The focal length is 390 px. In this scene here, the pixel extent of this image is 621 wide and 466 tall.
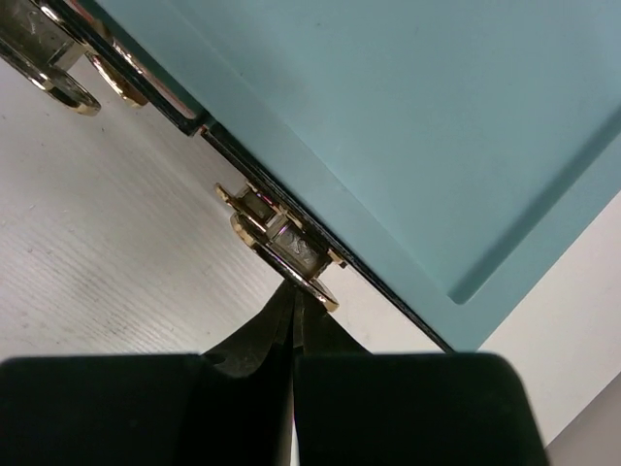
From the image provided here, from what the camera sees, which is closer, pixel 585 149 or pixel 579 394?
pixel 585 149

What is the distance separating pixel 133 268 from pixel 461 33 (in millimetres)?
194

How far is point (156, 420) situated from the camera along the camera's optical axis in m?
0.030

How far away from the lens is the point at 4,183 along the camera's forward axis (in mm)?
183

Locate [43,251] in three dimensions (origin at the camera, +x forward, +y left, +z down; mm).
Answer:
(195, 138, 8)

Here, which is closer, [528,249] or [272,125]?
[272,125]

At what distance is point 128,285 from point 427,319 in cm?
17.7

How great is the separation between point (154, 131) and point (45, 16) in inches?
4.89

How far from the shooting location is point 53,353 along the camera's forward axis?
207 millimetres

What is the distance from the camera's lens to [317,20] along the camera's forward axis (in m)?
0.069

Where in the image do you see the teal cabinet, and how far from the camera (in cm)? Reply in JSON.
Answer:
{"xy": [408, 116], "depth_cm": 7.8}

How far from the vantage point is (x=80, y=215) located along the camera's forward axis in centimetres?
19.6

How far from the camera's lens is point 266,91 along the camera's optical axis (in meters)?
0.069

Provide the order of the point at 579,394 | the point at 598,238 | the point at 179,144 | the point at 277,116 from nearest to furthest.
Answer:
the point at 277,116 < the point at 179,144 < the point at 598,238 < the point at 579,394

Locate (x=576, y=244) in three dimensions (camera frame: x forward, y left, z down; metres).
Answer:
(0.302, -0.210, 0.007)

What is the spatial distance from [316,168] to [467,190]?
0.036 metres

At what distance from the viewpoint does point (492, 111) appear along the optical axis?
3.29 inches

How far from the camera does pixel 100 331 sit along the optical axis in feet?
0.695
